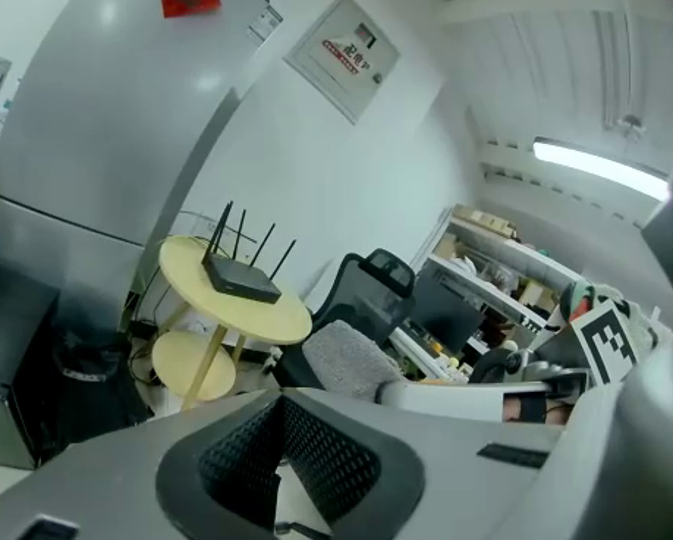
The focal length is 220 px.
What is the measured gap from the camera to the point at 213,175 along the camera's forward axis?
828 millimetres

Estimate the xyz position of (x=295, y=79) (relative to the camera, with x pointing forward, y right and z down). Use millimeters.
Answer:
(841, -144, -887)

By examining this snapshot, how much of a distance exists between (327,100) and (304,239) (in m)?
0.753

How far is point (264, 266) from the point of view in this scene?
1177 mm

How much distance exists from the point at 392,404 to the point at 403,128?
1.613m

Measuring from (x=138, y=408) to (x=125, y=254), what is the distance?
562mm

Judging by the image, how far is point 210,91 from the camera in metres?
0.453

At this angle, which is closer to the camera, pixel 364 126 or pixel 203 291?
pixel 203 291

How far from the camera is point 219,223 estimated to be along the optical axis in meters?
0.589

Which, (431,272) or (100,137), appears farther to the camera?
(431,272)

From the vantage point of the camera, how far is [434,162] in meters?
1.918

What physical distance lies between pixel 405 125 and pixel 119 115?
150.3 centimetres

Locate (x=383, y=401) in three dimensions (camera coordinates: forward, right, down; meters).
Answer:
(0.131, 0.033, 0.083)

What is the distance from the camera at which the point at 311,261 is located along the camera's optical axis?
1.355m

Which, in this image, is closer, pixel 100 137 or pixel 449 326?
pixel 100 137

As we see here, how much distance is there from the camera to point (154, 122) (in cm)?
39.3

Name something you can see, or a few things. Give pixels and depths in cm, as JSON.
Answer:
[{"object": "router", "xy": [244, 281], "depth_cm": 62.8}]

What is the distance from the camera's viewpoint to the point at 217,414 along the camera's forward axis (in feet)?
0.221
